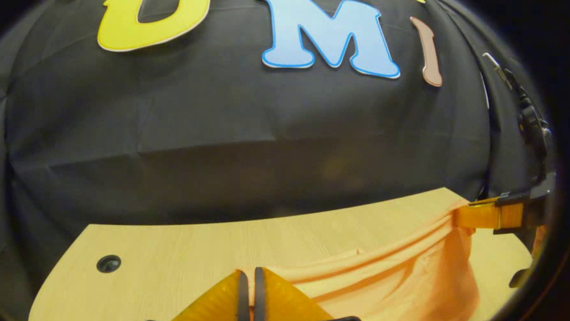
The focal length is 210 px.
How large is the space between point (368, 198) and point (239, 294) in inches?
20.42

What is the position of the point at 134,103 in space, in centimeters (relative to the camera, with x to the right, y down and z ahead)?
(-32.3, -15.5, 34.8)

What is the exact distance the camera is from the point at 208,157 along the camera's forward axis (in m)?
0.400

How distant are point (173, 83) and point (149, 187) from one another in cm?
27.2

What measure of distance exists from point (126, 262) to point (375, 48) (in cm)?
80.5

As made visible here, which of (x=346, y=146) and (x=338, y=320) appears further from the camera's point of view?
(x=346, y=146)

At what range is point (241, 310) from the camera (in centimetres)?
7.3

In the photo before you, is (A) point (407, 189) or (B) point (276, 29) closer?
(B) point (276, 29)

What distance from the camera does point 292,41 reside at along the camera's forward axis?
39.8 cm

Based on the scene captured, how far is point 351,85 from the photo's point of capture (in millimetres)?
448

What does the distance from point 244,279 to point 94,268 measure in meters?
0.352

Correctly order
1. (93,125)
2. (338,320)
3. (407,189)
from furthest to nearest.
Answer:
(407,189) → (93,125) → (338,320)

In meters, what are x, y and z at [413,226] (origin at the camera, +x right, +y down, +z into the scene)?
(0.318, 0.163, 0.397)

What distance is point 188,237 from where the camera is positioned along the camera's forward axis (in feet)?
1.123

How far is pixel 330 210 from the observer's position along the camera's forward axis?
472 mm

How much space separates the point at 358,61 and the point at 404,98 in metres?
0.193

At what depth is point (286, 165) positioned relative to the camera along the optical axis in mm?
443

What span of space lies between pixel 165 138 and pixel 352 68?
1.554 ft

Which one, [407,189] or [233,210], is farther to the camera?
[407,189]

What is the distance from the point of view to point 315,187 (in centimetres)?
47.4

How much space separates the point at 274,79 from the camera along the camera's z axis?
1.321 ft

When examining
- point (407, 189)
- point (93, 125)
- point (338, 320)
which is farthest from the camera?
point (407, 189)

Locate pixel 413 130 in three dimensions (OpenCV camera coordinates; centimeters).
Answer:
(40.1, -11.5, 54.0)
